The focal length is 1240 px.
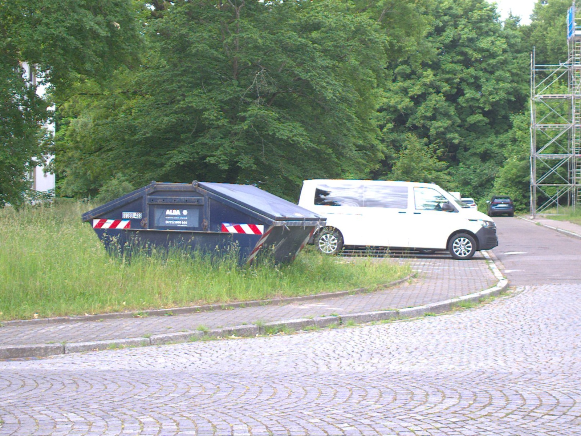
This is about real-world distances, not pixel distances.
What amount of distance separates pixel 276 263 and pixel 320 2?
142ft

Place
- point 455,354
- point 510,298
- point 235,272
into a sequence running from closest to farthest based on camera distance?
point 455,354 → point 235,272 → point 510,298

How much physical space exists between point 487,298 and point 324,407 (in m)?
10.9

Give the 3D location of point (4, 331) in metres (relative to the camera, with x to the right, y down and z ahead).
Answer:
(-3.34, 1.31, 14.46)

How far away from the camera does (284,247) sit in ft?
60.6

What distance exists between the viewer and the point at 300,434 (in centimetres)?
767

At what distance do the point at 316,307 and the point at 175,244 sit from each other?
2.83m

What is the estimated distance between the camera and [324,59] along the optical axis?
47.8 meters

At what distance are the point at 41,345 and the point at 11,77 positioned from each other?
21258 mm

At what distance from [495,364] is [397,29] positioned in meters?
50.5

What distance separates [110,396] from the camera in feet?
30.2

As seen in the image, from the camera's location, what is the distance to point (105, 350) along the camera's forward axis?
13594mm

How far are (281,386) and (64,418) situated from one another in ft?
6.47

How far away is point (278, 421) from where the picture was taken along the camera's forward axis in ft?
26.7

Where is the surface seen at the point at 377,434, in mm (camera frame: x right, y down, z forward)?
(534, 1324, 7681)

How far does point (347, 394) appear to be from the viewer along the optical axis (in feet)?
30.2

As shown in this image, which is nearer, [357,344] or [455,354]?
[455,354]

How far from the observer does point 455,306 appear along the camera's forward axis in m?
17.9

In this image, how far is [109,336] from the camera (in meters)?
14.1

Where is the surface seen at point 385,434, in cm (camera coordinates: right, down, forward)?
(59, 134, 775)

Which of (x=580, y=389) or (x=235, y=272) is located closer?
(x=580, y=389)

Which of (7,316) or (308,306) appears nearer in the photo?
(7,316)

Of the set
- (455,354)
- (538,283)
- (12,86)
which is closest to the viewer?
(455,354)
